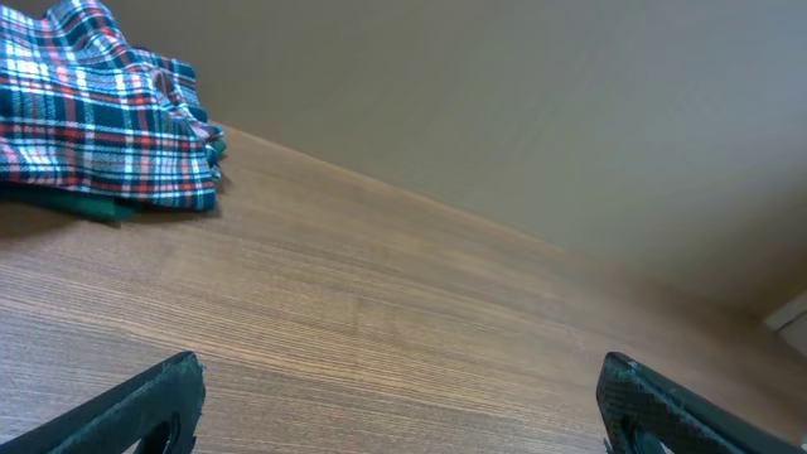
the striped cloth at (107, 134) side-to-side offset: left 0.228 meters
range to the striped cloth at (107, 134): 0.312 meters
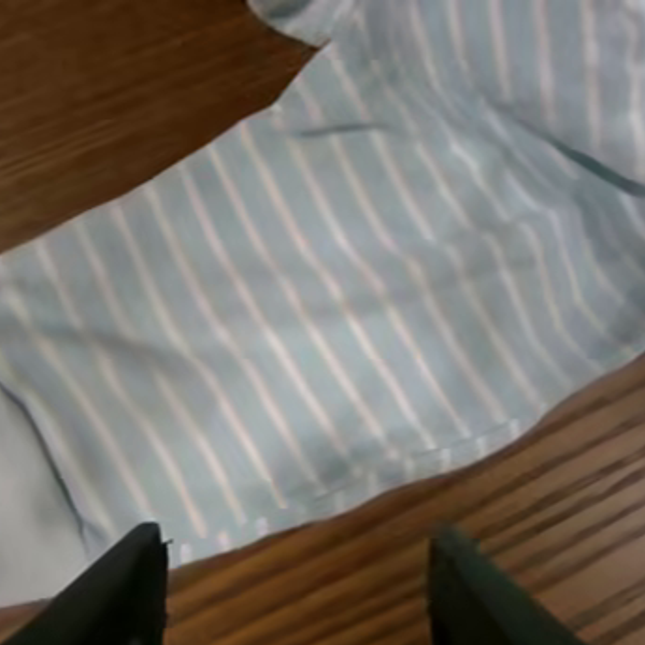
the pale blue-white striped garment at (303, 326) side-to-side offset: right 0.001 meters
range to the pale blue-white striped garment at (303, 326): 0.159 meters
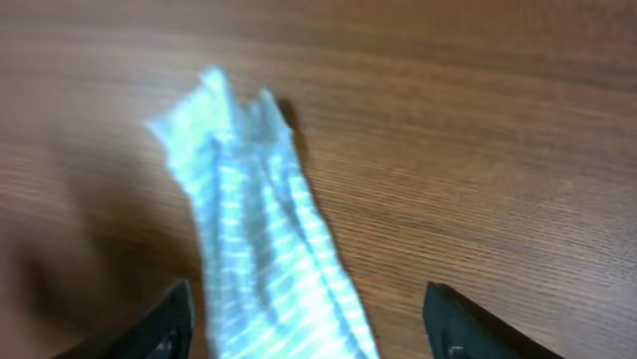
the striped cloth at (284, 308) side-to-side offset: left 0.020 meters
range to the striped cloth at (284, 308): 0.204 meters
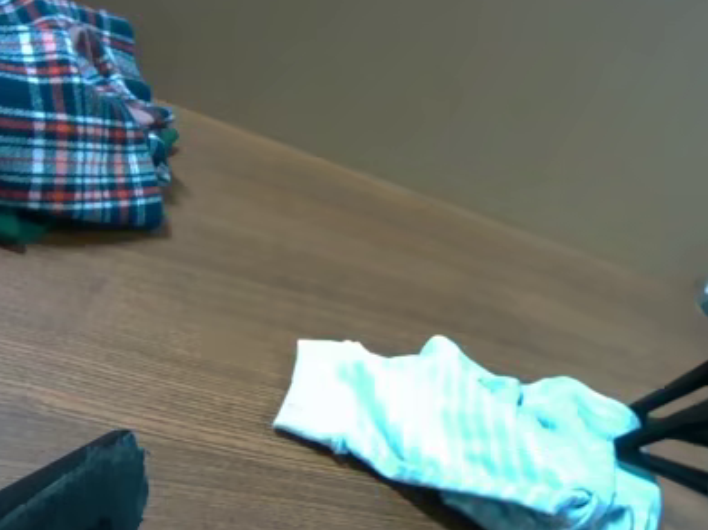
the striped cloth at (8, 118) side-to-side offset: left 0.228 meters
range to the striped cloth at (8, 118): 0.311 meters
